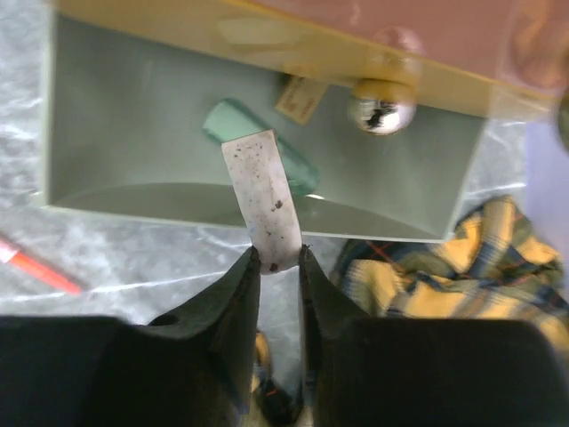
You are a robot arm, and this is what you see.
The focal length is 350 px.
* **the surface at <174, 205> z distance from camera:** 180 mm
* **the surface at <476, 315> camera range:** 357 mm
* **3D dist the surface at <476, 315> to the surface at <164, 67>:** 361 mm
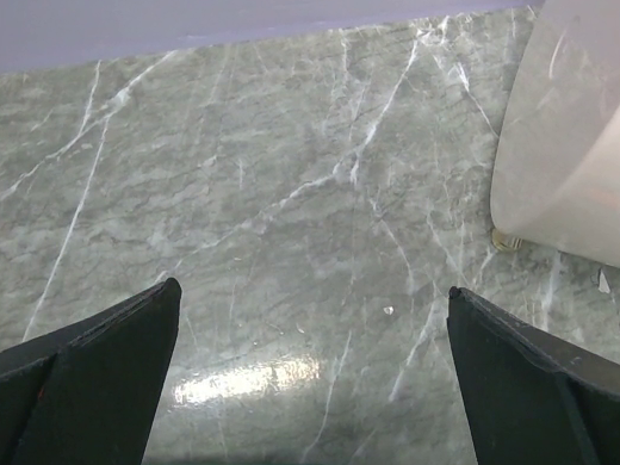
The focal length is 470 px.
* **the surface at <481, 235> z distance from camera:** 378 mm
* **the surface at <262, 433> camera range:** 329 mm
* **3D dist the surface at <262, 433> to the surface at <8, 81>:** 378 mm
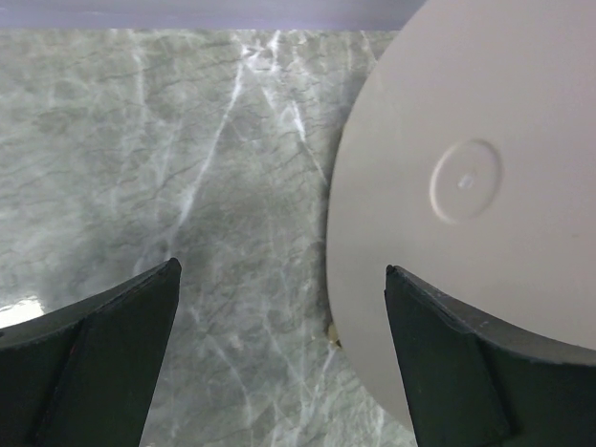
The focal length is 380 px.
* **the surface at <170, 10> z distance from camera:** 245 mm
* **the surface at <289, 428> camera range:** 248 mm
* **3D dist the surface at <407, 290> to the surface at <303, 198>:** 164 mm
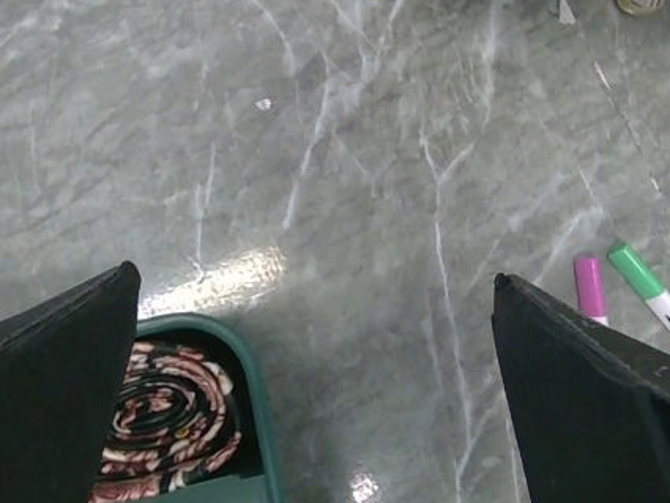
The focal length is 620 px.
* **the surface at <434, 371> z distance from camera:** 316 mm
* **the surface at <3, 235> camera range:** 310 mm
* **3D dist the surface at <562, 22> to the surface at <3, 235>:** 319 mm
